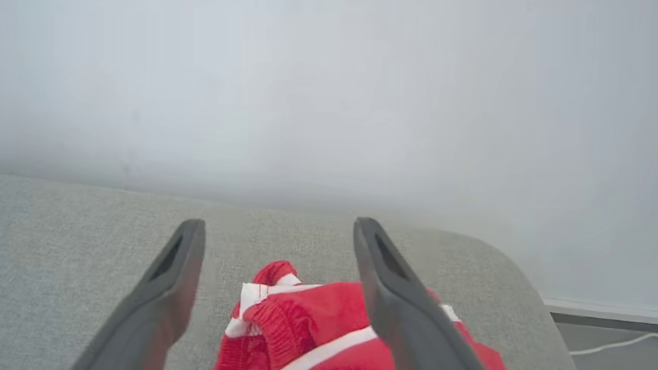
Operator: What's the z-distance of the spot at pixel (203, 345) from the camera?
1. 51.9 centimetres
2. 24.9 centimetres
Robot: 2.
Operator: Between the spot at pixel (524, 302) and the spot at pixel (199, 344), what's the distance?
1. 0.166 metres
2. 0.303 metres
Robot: 2.
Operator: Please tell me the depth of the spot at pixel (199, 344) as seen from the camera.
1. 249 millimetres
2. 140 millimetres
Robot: 1.
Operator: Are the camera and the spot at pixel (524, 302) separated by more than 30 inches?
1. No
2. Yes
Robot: 1.
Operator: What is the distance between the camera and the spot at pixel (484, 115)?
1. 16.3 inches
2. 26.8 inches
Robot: 1.
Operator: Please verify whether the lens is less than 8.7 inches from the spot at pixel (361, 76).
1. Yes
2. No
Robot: 2.
